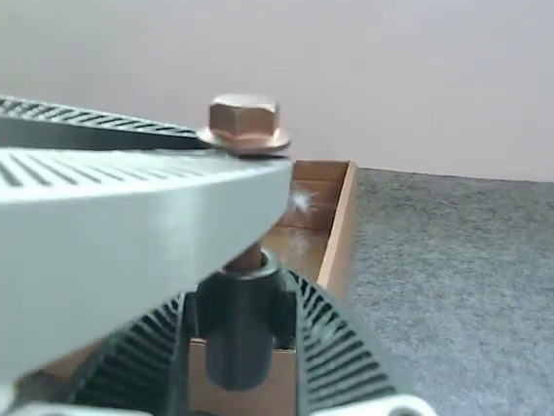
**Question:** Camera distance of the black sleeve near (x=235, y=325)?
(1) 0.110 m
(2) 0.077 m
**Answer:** (1) 0.110 m

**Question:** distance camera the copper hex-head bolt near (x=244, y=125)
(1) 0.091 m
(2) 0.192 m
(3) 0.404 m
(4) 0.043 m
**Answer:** (1) 0.091 m

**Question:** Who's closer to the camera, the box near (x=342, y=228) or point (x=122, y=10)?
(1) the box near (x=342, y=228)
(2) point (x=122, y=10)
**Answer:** (1) the box near (x=342, y=228)

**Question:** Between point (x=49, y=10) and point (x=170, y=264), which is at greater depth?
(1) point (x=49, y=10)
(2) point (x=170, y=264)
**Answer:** (1) point (x=49, y=10)

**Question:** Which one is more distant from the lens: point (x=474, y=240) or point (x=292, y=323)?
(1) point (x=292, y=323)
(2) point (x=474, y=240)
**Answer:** (2) point (x=474, y=240)

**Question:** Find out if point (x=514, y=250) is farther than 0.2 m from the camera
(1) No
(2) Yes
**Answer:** (2) Yes

